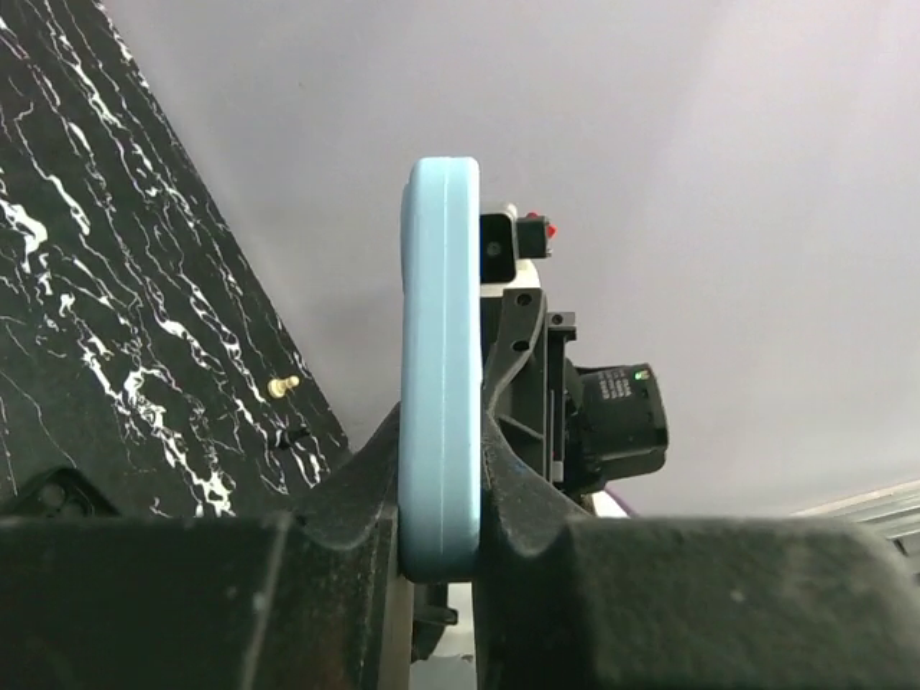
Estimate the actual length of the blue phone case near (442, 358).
About 3.0 in
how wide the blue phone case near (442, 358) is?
About 0.5 in
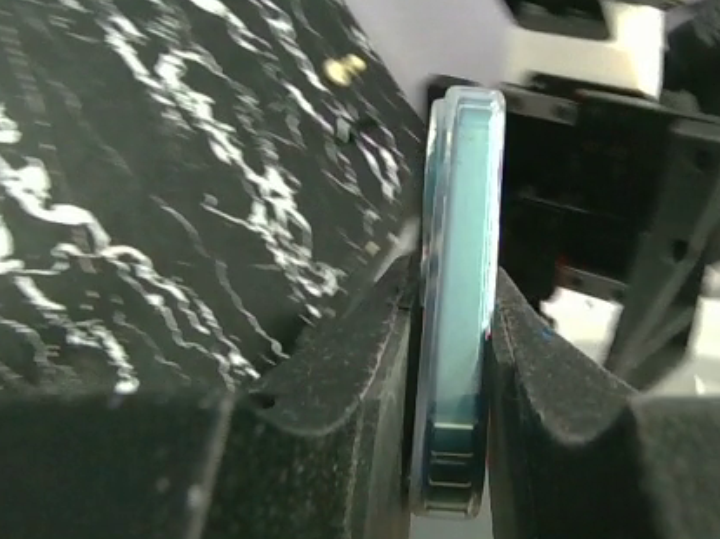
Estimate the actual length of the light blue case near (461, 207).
About 2.8 in
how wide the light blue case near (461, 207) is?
About 0.5 in
